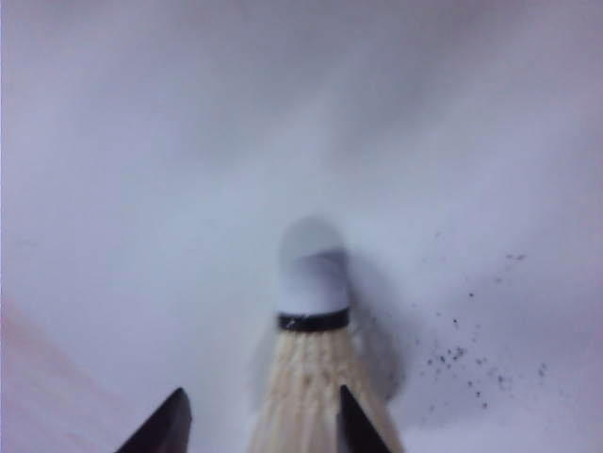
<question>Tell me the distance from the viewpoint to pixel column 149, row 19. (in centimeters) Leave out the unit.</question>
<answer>15.2</answer>
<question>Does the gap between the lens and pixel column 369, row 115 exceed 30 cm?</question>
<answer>No.</answer>
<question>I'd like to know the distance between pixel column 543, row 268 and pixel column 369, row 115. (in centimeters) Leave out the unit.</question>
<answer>9.6</answer>
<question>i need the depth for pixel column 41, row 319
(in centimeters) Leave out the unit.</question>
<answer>17.4</answer>
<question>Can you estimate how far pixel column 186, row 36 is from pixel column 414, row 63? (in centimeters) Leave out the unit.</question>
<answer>8.3</answer>
